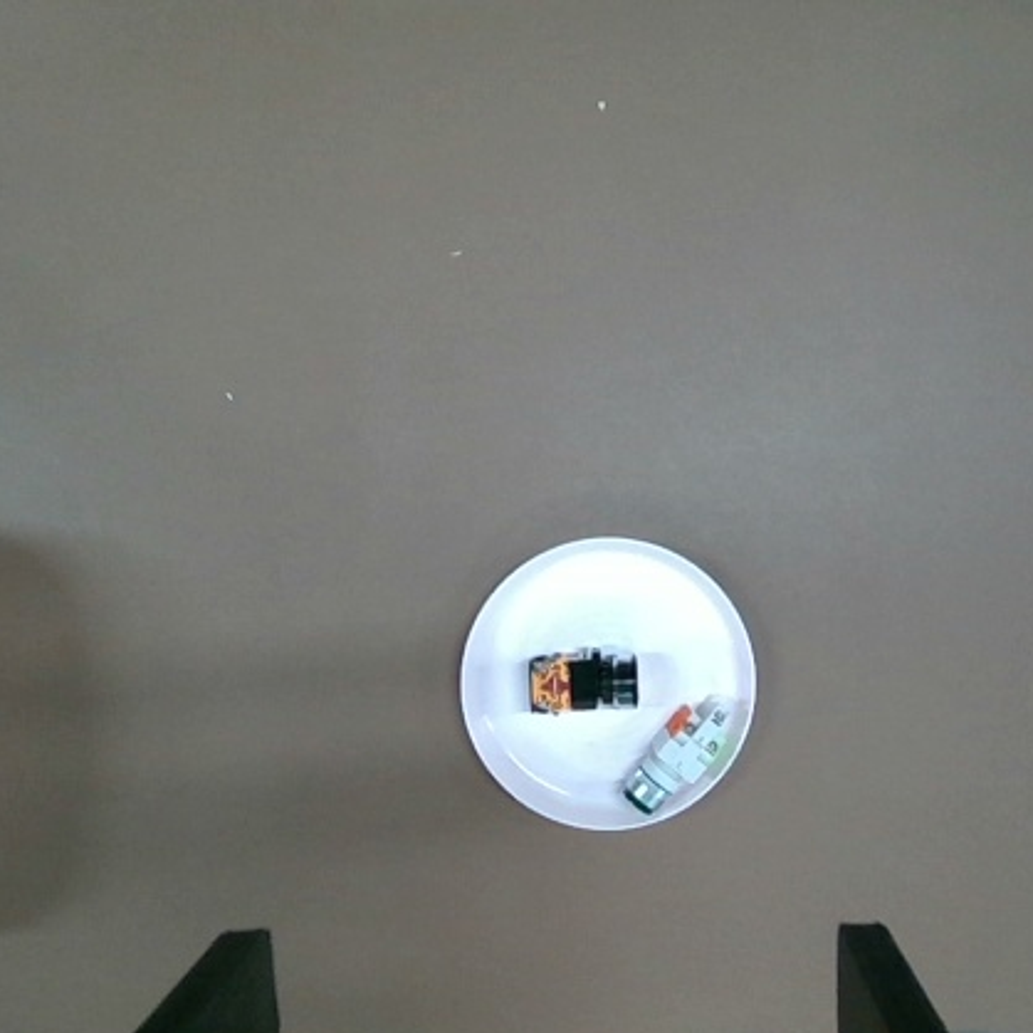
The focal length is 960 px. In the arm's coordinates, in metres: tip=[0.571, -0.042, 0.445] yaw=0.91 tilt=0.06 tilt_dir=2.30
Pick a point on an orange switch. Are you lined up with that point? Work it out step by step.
Orange switch: pixel (584, 680)
Going straight down, the gripper lands at: (587, 655)
Offset right in the image ≈ -0.002 m
Offset up in the image ≈ -0.014 m
Image right, in the arm's axes = (cos(yaw), sin(yaw)) = (cos(0.91), sin(0.91)) = (0.614, 0.790)
Image up, in the arm's axes = (-sin(yaw), cos(yaw)) = (-0.790, 0.614)
Move = offset right * image right + offset up * image up = -0.002 * (0.614, 0.790) + (-0.014) * (-0.790, 0.614) = (0.010, -0.010) m
Target = tip + move = (0.571, -0.042) + (0.010, -0.010) = (0.581, -0.052) m
Length of the move = sqrt(0.010^2 + (-0.010)^2) = 0.014 m
Lined up (within 0.02 m)? 0.014 < 0.02, so yes
